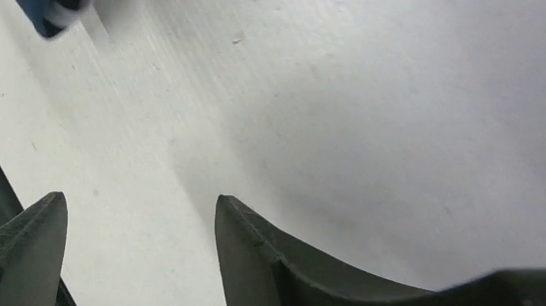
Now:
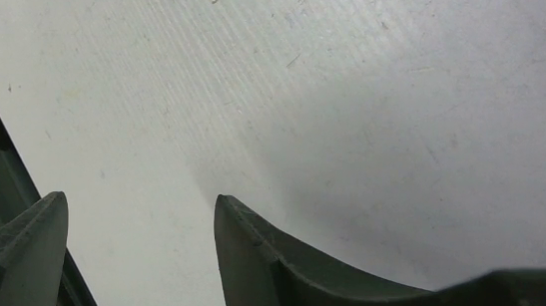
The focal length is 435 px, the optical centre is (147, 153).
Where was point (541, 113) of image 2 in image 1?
out of view
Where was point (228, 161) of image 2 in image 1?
[237, 195]
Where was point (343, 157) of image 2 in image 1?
[359, 205]
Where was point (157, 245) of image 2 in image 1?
[152, 264]
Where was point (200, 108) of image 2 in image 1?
[211, 141]
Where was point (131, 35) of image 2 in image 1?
[138, 61]
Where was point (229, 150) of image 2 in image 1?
[239, 184]
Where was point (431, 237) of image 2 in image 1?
[438, 283]
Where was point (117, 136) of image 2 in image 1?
[115, 157]
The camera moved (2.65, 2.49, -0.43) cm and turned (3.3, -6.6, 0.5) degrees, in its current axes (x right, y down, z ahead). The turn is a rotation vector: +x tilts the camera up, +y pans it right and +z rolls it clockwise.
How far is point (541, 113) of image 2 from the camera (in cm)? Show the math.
In image 1: out of view, so can't triangulate
Estimated depth ~ 10.7 cm
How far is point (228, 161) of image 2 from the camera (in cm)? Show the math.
In image 1: (237, 195)
Lens distortion: small
Without the rotation = (237, 195) rotated by (-3.3, 6.6, -0.5) degrees = (292, 221)
Shift in x = 292 - 228 = 64 px
Pixels from centre = 292 - 147 = 145 px
Depth = (focal length * move right - pixels from centre * move ahead) / shift = (435 * 2.65 - 145 * (-0.43)) / 64 = (1152.75 - (-62.35)) / 64 = 1215.1 / 64 = 19.0 cm
